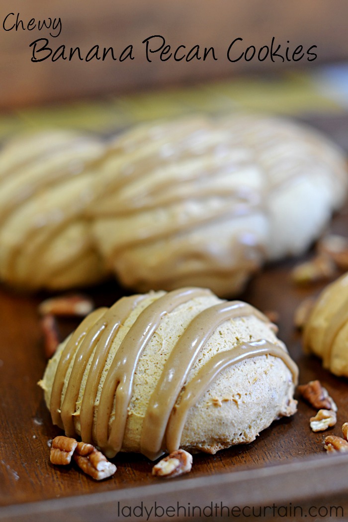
Check which of the glazed cookie located at (x=171, y=375) and the chopped pecan located at (x=67, y=305) is farther from the camera.
A) the glazed cookie B) the chopped pecan

B)

How long does the glazed cookie located at (x=171, y=375) measure from end to end?
A) 6.2 cm B) 12.9 cm

A)

From end to end, how long is the chopped pecan located at (x=67, y=305)?
A) 1.7 cm B) 3.0 cm

A)

